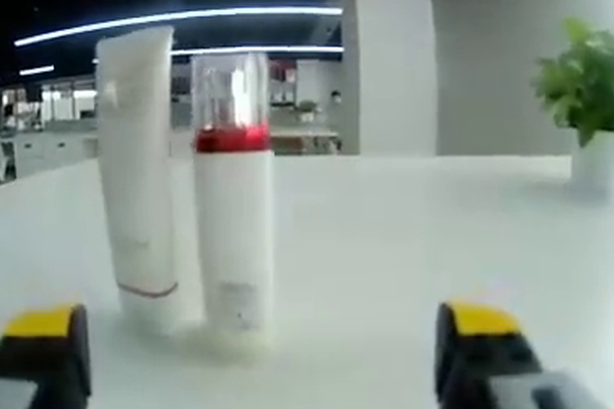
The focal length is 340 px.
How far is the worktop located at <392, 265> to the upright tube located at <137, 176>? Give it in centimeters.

23.6 cm

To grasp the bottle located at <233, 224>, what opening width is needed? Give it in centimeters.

3.8 cm

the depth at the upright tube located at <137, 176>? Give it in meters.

0.174 m

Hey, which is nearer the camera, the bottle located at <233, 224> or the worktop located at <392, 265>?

The bottle

